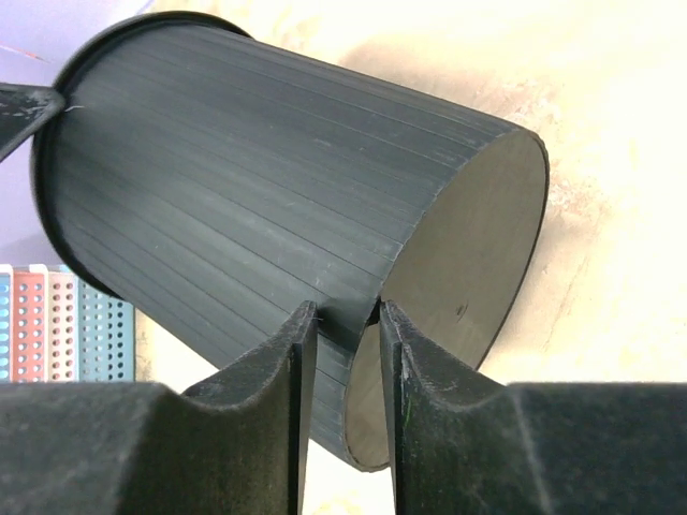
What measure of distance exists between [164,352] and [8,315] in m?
0.19

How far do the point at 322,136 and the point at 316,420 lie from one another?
0.12m

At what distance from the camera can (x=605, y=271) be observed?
0.900ft

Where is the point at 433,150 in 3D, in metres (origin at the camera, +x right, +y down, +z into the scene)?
(0.032, -0.044, 0.165)

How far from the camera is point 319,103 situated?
0.20m

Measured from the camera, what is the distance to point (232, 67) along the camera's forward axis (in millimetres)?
225

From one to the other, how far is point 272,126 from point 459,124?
0.08 m

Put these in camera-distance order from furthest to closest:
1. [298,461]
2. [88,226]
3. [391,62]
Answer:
[391,62]
[88,226]
[298,461]

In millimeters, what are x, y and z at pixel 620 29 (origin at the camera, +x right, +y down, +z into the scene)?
(176, -152, 270)

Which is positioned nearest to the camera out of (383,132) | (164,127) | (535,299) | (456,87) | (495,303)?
(383,132)

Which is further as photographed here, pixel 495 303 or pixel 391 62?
pixel 391 62

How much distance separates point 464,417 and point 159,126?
22.2 centimetres

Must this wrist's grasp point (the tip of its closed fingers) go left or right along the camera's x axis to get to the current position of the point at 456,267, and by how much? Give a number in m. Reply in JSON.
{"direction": "right", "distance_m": 0.051}

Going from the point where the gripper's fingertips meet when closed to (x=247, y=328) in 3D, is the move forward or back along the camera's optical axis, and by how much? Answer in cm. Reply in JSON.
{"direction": "forward", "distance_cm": 2.5}

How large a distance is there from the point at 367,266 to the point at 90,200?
0.18 m

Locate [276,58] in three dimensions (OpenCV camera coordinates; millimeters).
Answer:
(-40, -112, 228)

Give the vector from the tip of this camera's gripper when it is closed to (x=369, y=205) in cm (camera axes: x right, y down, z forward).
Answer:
(0.8, -3.8, 1.0)

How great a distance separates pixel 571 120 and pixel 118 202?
290 mm

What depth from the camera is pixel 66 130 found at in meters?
0.26

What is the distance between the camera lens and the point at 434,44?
0.35m

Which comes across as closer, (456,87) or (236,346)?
(236,346)

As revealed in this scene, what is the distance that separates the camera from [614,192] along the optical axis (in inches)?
10.70

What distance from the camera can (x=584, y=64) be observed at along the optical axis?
28.3cm

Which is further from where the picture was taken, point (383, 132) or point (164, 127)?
point (164, 127)

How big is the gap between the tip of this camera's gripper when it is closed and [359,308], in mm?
4

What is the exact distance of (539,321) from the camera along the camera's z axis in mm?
299

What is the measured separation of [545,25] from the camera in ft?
0.98
